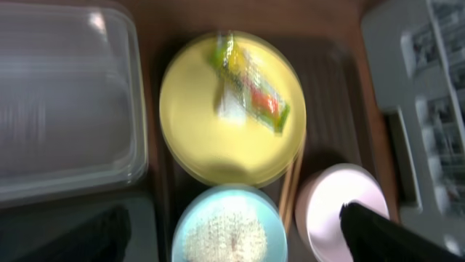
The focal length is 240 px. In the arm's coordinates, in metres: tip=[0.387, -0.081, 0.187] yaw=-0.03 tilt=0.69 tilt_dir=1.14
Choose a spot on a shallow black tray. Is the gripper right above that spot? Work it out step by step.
Shallow black tray: at (43, 220)
Spot straight below the gripper: (183, 187)
Error right in the picture ≈ -0.134 m
Error up in the picture ≈ -0.030 m
Picture right, in the arm's axes = (cos(yaw), sin(yaw)) = (cos(-0.03), sin(-0.03)) = (1.000, -0.030)
Picture up, in the arm's axes = (-sin(yaw), cos(yaw)) = (0.030, 1.000)
Move = error right × picture right + error up × picture up = -0.134 × (1.000, -0.030) + (-0.030) × (0.030, 1.000) = (-0.135, -0.026) m
Goal = tip + move = (0.387, -0.081) + (-0.135, -0.026) = (0.252, -0.107) m
Distance to move = √((-0.135)² + (-0.026)²) = 0.137 m
Lined up (within 0.02 m)? 0.137 ≥ 0.02, so no
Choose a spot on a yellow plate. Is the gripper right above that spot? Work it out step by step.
Yellow plate: at (211, 146)
Spot straight below the gripper: (183, 187)
Error right in the picture ≈ 0.032 m
Error up in the picture ≈ 0.049 m
Picture right, in the arm's axes = (cos(yaw), sin(yaw)) = (cos(-0.03), sin(-0.03)) = (1.000, -0.030)
Picture up, in the arm's axes = (-sin(yaw), cos(yaw)) = (0.030, 1.000)
Move = error right × picture right + error up × picture up = 0.032 × (1.000, -0.030) + 0.049 × (0.030, 1.000) = (0.033, 0.048) m
Goal = tip + move = (0.387, -0.081) + (0.033, 0.048) = (0.420, -0.033) m
Distance to move = √(0.033² + 0.048²) = 0.058 m
Lined up (within 0.02 m)? 0.058 ≥ 0.02, so no
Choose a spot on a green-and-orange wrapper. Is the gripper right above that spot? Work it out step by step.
Green-and-orange wrapper: at (251, 87)
Spot straight below the gripper: (183, 187)
Error right in the picture ≈ 0.071 m
Error up in the picture ≈ 0.118 m
Picture right, in the arm's axes = (cos(yaw), sin(yaw)) = (cos(-0.03), sin(-0.03)) = (1.000, -0.030)
Picture up, in the arm's axes = (-sin(yaw), cos(yaw)) = (0.030, 1.000)
Move = error right × picture right + error up × picture up = 0.071 × (1.000, -0.030) + 0.118 × (0.030, 1.000) = (0.075, 0.116) m
Goal = tip + move = (0.387, -0.081) + (0.075, 0.116) = (0.462, 0.035) m
Distance to move = √(0.075² + 0.116²) = 0.138 m
Lined up (within 0.02 m)? 0.138 ≥ 0.02, so no
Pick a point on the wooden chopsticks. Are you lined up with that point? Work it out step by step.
Wooden chopsticks: at (292, 185)
Spot straight below the gripper: (183, 187)
Error right in the picture ≈ 0.142 m
Error up in the picture ≈ 0.002 m
Picture right, in the arm's axes = (cos(yaw), sin(yaw)) = (cos(-0.03), sin(-0.03)) = (1.000, -0.030)
Picture up, in the arm's axes = (-sin(yaw), cos(yaw)) = (0.030, 1.000)
Move = error right × picture right + error up × picture up = 0.142 × (1.000, -0.030) + 0.002 × (0.030, 1.000) = (0.142, -0.002) m
Goal = tip + move = (0.387, -0.081) + (0.142, -0.002) = (0.529, -0.083) m
Distance to move = √(0.142² + (-0.002)²) = 0.142 m
Lined up (within 0.02 m)? 0.142 ≥ 0.02, so no
